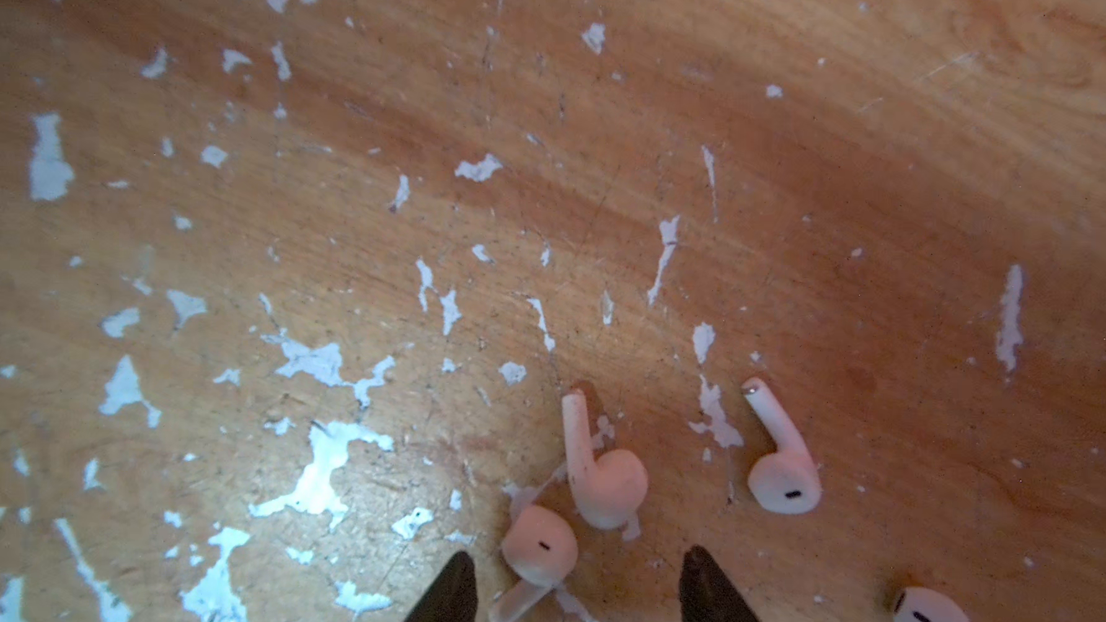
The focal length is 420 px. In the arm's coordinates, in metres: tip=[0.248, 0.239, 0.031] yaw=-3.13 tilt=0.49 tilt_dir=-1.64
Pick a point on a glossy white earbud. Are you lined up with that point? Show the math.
Glossy white earbud: at (539, 547)
Spot straight below the gripper: (575, 549)
Gap right in the image ≈ -0.009 m
Gap up in the image ≈ 0.002 m
Image right, in the arm's axes = (cos(yaw), sin(yaw)) = (cos(-3.13), sin(-3.13)) = (-1.000, -0.012)
Image up, in the arm's axes = (-sin(yaw), cos(yaw)) = (0.012, -1.000)
Move = gap right · image right + gap up · image up = -0.009 · (-1.000, -0.012) + 0.002 · (0.012, -1.000) = (0.009, -0.002) m
New position = tip + move = (0.248, 0.239) + (0.009, -0.002) = (0.257, 0.237) m
Length of the move = √(0.009² + (-0.002)²) = 0.009 m
Lined up (within 0.02 m)? 0.009 < 0.02, so yes
